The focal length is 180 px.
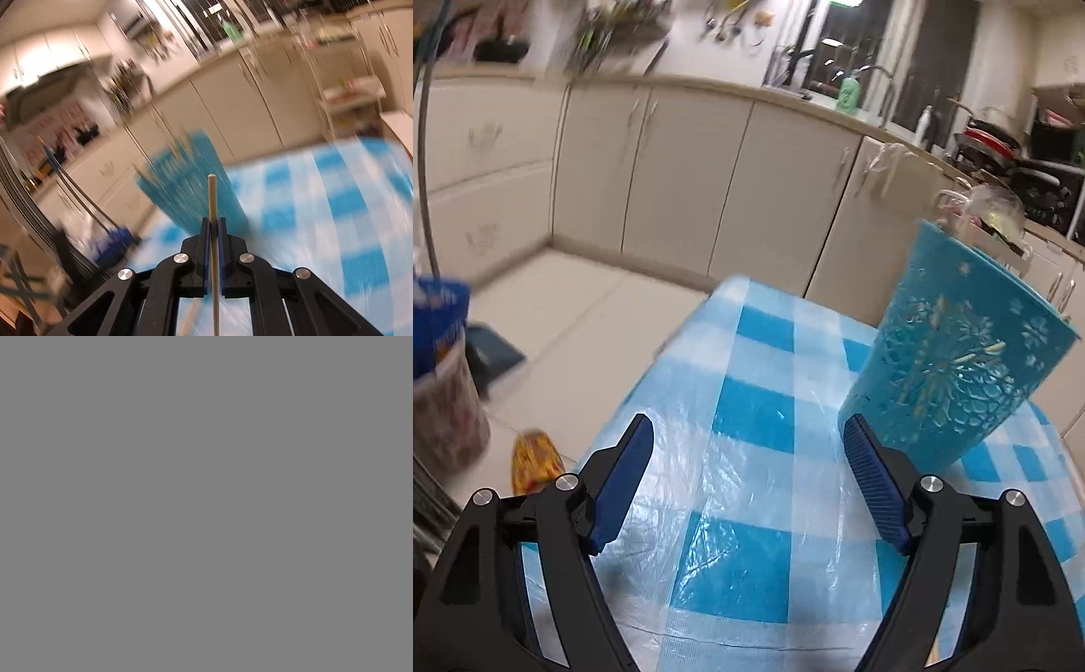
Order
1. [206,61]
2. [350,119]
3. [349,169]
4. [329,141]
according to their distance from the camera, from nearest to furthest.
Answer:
1. [349,169]
2. [350,119]
3. [329,141]
4. [206,61]

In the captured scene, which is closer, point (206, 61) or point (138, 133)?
point (206, 61)

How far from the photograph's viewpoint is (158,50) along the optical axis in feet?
4.938

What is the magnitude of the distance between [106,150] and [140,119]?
1.255 ft

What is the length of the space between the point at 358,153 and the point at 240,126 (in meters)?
0.970

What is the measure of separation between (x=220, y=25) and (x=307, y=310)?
192.2cm

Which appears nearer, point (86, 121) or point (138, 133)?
point (138, 133)

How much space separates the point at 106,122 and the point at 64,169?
1148mm

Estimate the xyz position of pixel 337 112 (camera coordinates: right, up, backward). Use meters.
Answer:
(0.655, 0.296, -0.694)

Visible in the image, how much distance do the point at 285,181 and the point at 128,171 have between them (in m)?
1.358

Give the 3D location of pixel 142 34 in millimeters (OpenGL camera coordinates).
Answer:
(-681, 1411, -1414)

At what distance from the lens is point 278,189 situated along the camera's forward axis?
31.9cm

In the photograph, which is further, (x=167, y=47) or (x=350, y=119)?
(x=167, y=47)

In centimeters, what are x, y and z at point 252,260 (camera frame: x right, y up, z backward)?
(2.1, -4.2, -7.1)

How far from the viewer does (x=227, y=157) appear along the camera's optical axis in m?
1.371

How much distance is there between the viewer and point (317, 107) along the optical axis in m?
0.896

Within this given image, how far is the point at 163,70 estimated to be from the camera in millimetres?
1635

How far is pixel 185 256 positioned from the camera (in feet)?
0.252

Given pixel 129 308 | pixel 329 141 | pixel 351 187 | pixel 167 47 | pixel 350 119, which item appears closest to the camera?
pixel 129 308

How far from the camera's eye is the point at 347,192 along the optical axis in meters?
0.214

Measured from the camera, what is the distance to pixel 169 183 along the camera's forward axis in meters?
0.209

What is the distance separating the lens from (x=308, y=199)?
0.258m

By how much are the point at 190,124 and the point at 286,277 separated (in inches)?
51.10
